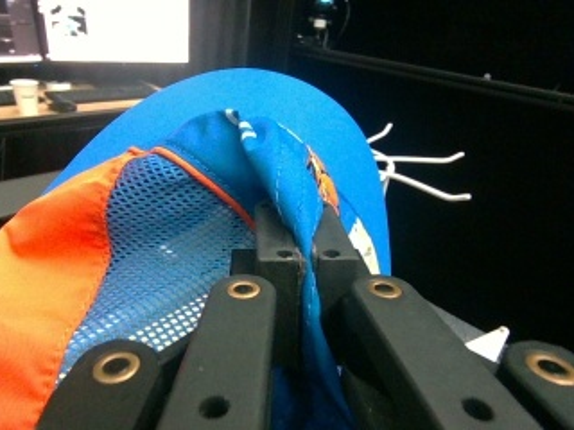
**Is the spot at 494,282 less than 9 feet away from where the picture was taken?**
Yes.

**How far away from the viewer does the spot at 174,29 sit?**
5.5 feet.

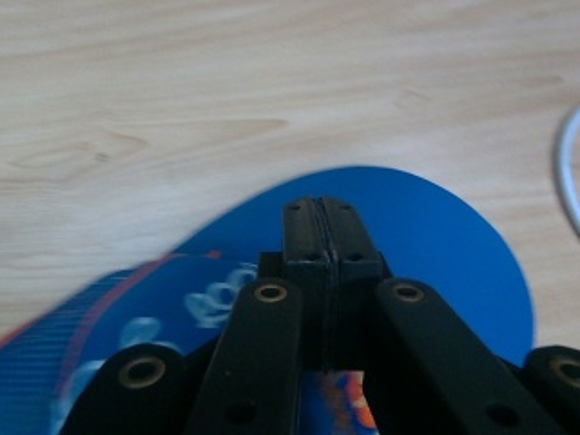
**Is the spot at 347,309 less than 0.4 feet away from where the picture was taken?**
Yes.

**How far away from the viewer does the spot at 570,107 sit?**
0.8 feet.

